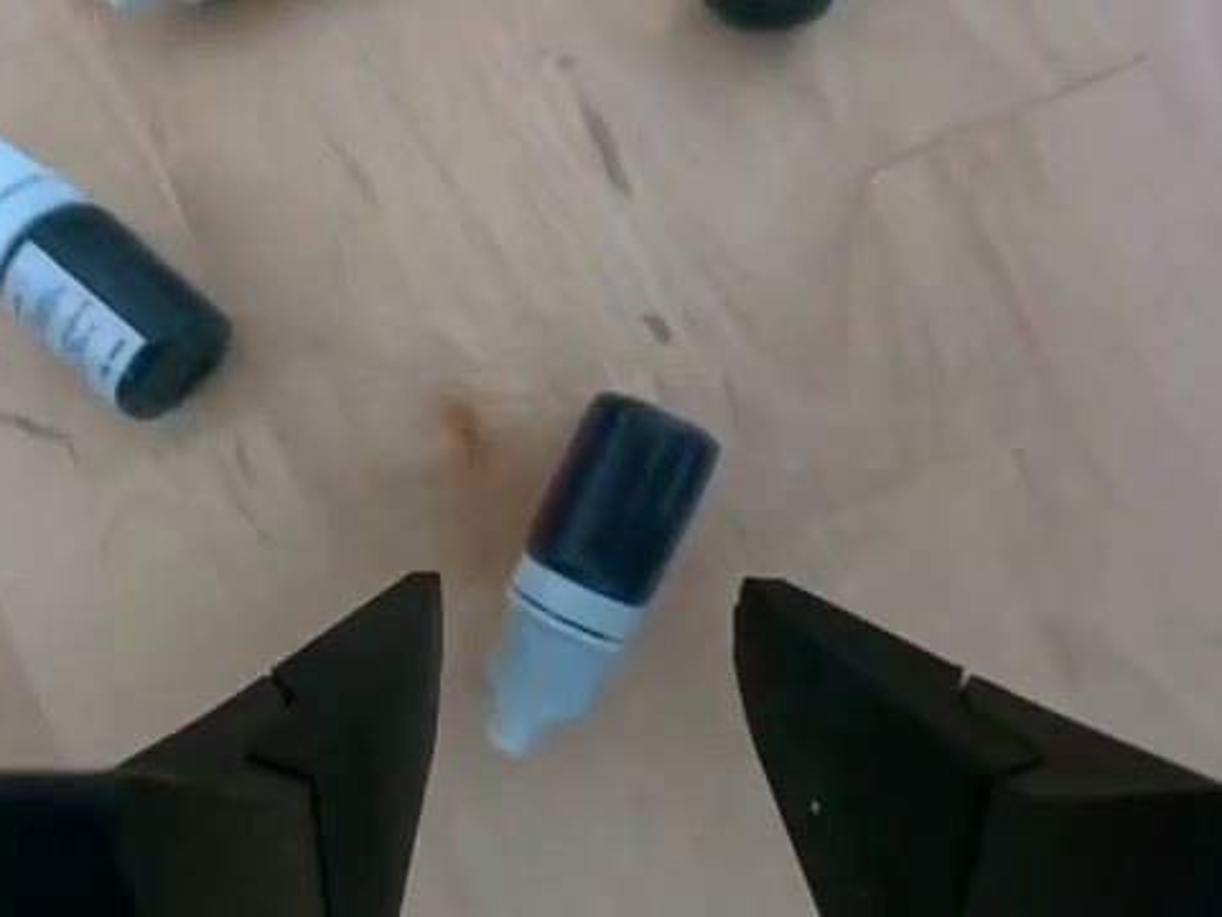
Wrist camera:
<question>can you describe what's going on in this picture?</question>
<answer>a gripper with two black jaws is reaching over a light wooden surface, with a small dark bottle with a pale cap lying between them. another dark bottle with a white label lies off to the left. bits of other objects poke in at the top edge.</answer>
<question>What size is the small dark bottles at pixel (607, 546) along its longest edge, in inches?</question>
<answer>2.2</answer>
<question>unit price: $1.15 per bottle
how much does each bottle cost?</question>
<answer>$1.15</answer>
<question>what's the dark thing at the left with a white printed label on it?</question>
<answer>it's a small dark bottle with a pale cap, lying on its side.</answer>
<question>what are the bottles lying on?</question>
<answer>a light wooden surface</answer>
